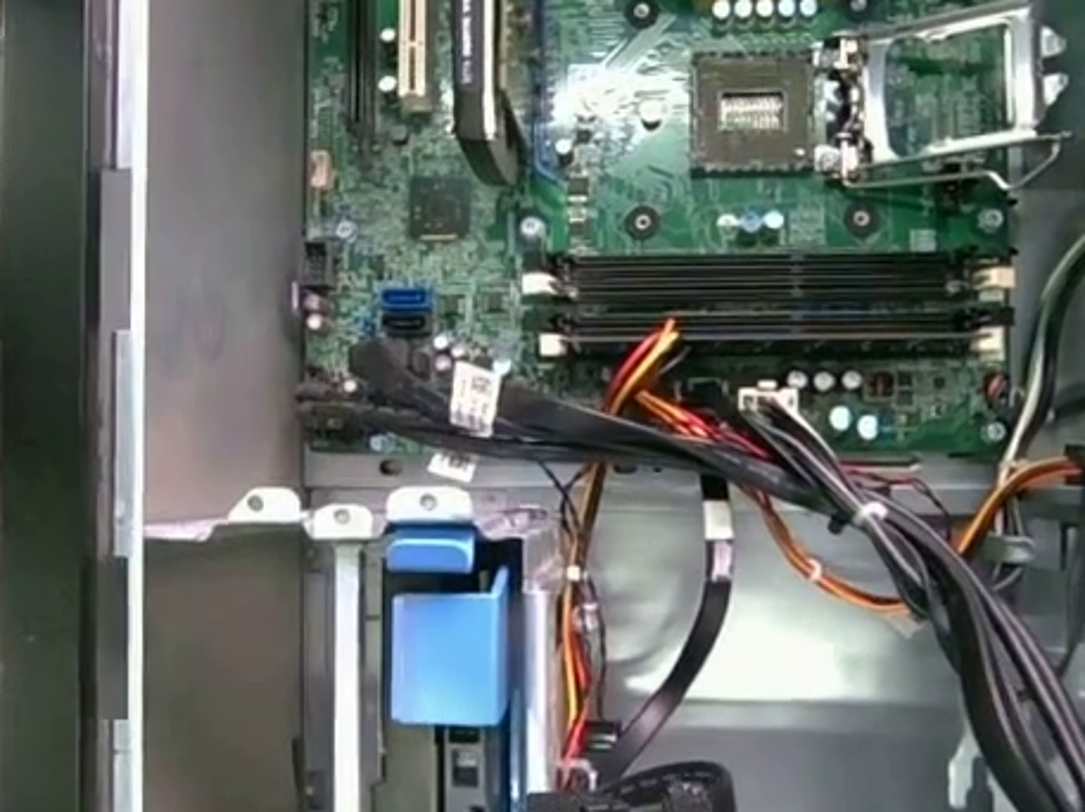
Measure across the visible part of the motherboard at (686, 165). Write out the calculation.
Real span ≈ 22.4 cm
Edge pixels: (309, 160), (962, 170)
Apparent span = sqrt((962 - 309)^2 + (170 - 160)^2) = 653 px
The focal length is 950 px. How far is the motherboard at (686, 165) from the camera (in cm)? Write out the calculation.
Distance = focal length * real span / apparent span = 950 * 22.4 / 653 = 32.6 cm
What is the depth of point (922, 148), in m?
0.319
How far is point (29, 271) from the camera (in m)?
0.179
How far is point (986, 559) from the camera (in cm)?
30.3
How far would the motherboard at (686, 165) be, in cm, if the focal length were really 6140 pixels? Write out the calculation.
Distance = focal length * real span / apparent span = 6140 * 22.4 / 653 = 210.6 cm
